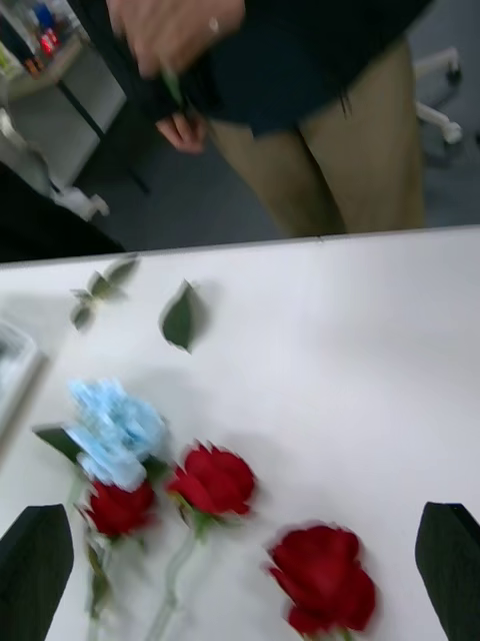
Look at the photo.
pixel (327, 403) vs pixel (287, 152) nearer camera - pixel (327, 403)
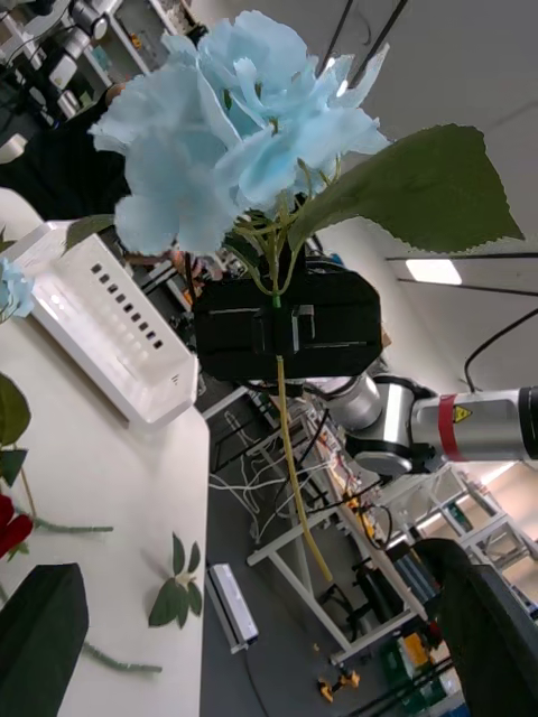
pixel (358, 38) vs pixel (509, 551) nearer camera - pixel (358, 38)
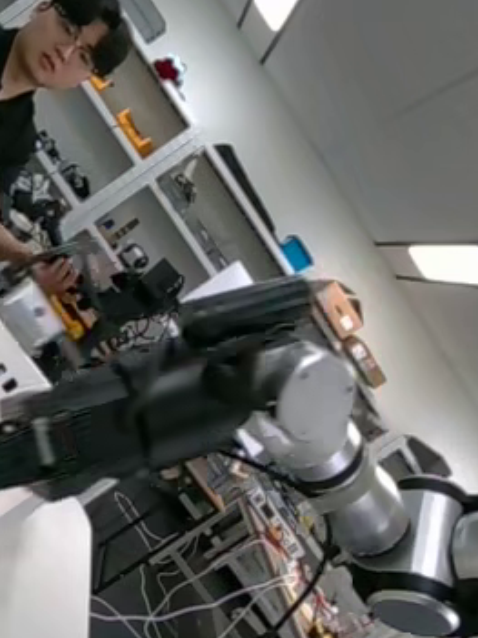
pixel (475, 448) vs pixel (142, 369) nearer camera - pixel (142, 369)
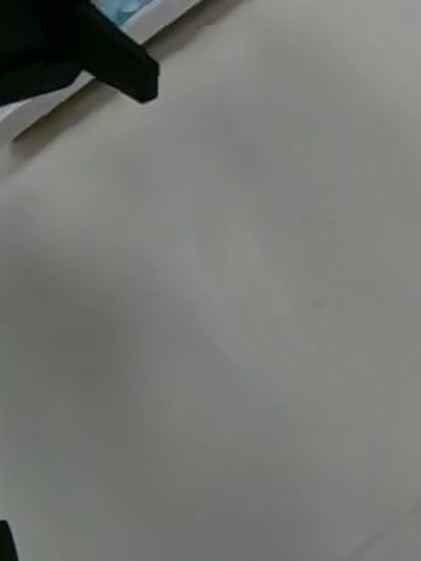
pixel (285, 426) vs pixel (308, 8) nearer camera - pixel (285, 426)
